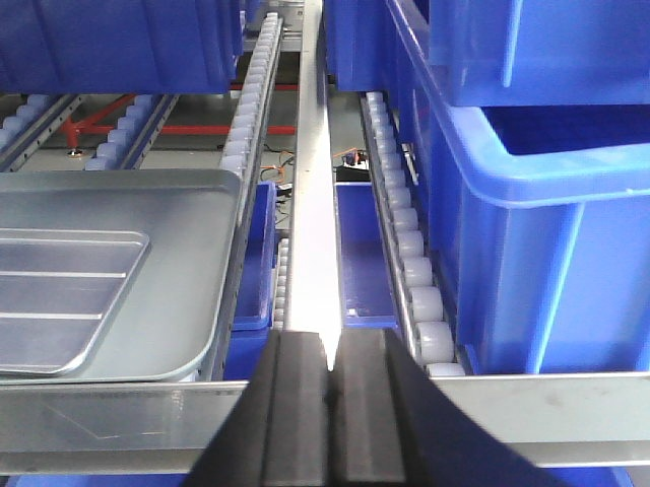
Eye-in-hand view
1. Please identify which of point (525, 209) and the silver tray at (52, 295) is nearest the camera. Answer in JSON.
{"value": "point (525, 209)"}
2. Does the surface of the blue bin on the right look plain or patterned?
It looks plain, with smooth blue sides and no printed pattern.
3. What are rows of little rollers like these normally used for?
Sliding bins or trays along easily
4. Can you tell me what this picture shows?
It shows a rack with metal rails and rows of small rollers, holding a grey tray on the left and blue bins on the right and at the top, with dark gripper fingers at the bottom.
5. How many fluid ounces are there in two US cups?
16 fluid ounces
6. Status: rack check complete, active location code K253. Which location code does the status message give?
The active location code is K253.
